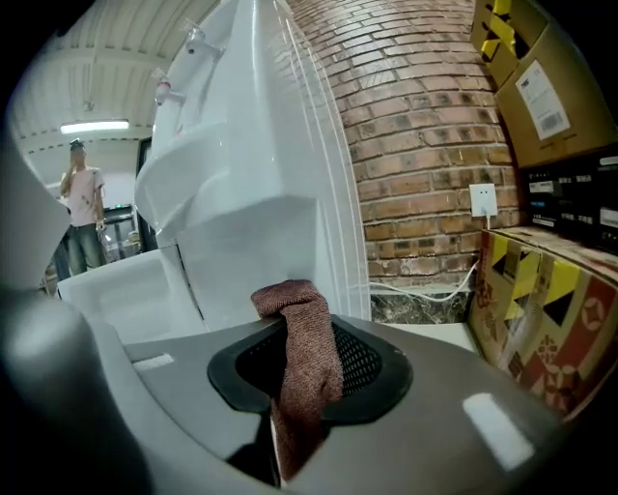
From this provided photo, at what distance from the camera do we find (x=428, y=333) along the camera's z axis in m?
0.326

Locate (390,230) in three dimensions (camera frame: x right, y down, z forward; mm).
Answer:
(230, -38, 387)

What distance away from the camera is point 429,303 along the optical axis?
347mm

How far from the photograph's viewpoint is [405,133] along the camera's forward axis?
30.3 cm

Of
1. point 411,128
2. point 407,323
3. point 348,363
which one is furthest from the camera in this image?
point 407,323

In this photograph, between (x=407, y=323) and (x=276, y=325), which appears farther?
(x=407, y=323)

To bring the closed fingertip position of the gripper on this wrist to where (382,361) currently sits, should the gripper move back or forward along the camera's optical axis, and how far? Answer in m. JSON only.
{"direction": "back", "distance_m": 0.058}

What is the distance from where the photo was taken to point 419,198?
0.329 metres

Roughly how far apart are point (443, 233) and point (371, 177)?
258 millimetres

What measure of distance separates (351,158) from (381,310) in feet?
1.621

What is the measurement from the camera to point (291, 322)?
88 millimetres

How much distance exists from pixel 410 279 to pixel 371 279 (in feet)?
0.407

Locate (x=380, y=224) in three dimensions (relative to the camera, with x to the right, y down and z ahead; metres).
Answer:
(0.204, -0.055, 0.397)

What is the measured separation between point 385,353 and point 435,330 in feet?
1.605

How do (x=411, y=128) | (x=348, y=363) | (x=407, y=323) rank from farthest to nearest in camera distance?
(x=407, y=323) → (x=411, y=128) → (x=348, y=363)

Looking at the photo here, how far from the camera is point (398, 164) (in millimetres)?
335

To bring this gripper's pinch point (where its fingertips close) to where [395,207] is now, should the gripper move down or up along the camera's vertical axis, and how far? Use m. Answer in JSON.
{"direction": "up", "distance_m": 0.155}

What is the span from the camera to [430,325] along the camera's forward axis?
0.346 metres

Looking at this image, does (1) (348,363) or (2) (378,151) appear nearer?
(1) (348,363)

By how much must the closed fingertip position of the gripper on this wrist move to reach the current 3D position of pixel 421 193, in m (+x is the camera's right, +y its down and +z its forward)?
(0.306, -0.187, 0.218)

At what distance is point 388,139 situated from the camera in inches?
12.94

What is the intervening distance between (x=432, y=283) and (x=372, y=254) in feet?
0.684

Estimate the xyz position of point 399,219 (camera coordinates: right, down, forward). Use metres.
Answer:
(0.249, -0.067, 0.369)

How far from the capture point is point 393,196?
0.363 m

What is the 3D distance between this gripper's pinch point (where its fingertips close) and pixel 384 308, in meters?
0.432

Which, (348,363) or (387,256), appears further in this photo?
(387,256)

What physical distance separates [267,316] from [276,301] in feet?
0.046
